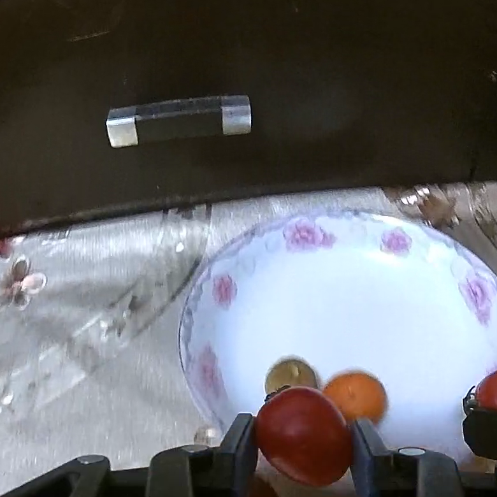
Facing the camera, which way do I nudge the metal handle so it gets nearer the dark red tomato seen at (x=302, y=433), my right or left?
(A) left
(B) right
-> A
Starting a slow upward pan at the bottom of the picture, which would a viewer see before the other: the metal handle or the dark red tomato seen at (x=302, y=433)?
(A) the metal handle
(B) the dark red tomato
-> B
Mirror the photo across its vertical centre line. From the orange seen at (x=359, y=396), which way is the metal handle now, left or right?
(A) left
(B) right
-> B
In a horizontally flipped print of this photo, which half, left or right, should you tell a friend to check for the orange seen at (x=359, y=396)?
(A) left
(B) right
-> A
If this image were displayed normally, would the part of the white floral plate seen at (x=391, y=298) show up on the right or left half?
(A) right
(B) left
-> A
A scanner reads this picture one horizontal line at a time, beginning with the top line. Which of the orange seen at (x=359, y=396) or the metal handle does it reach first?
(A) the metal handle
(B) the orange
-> A
